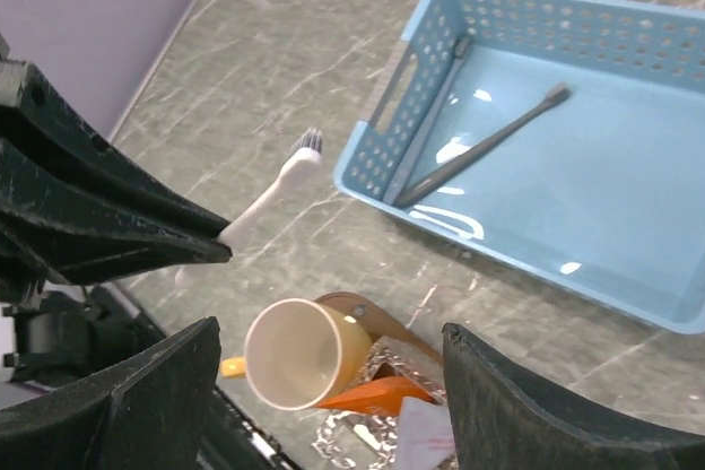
### To center the gripper on the white toothbrush, go left or right?
The answer is left.

### Please estimate how far the tray at column 625, row 198 lies ahead of the gripper tips along its pointing axis. [cm] Round it.
22 centimeters more.

### Robot self-check: advance 5.4 centimeters in gripper direction; still short of the white toothbrush? Reply YES or NO.
YES

### Looking at the image, is the tray at column 625, row 198 situated on the gripper's left or right?
Looks like right.

